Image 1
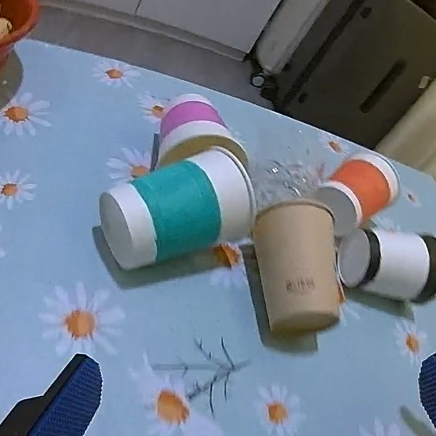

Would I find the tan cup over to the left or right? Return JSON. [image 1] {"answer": "right"}
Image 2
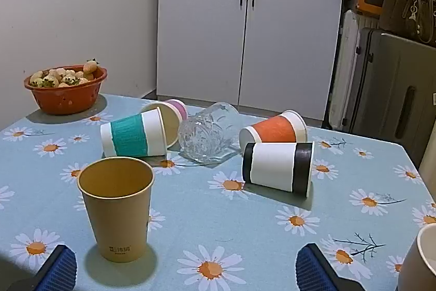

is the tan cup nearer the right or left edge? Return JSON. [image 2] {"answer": "left"}
